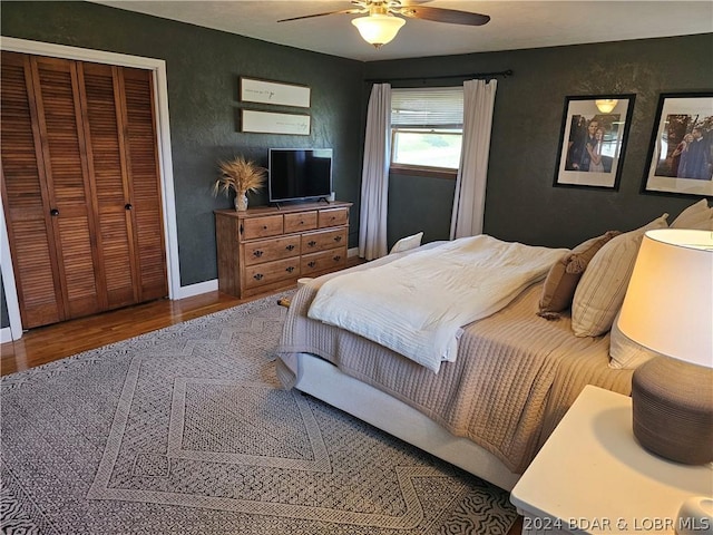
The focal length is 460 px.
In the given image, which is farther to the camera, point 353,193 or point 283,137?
point 353,193

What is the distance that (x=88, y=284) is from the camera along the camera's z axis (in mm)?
3715

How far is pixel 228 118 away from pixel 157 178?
89 cm

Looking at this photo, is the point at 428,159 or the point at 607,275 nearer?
the point at 607,275

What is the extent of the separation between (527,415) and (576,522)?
2.55ft

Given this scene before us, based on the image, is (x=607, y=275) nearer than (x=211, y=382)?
Yes

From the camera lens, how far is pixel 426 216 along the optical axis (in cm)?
543

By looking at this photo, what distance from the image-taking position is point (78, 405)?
2.58 meters

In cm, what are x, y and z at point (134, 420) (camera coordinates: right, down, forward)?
(-119, 82, 247)

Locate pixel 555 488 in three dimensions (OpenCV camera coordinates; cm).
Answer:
(49, 55, 114)

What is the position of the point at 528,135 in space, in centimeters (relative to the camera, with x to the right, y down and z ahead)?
(168, -129, 452)

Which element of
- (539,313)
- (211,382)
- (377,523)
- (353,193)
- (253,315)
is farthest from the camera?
(353,193)

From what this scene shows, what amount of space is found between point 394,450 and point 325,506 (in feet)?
1.63

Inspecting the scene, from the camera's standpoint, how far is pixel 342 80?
533 centimetres

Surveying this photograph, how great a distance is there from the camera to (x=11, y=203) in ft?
10.5

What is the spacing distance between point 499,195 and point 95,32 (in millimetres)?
3800

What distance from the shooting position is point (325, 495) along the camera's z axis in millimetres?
2010

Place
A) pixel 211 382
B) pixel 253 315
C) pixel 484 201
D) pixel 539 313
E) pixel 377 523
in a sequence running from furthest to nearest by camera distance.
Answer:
pixel 484 201 > pixel 253 315 > pixel 211 382 > pixel 539 313 > pixel 377 523

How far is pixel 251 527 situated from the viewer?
1827 mm

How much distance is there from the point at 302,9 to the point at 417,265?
2026mm

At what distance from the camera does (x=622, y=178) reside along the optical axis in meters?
4.08

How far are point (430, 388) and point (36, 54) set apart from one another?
3373mm

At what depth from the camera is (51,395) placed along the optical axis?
2.66 metres
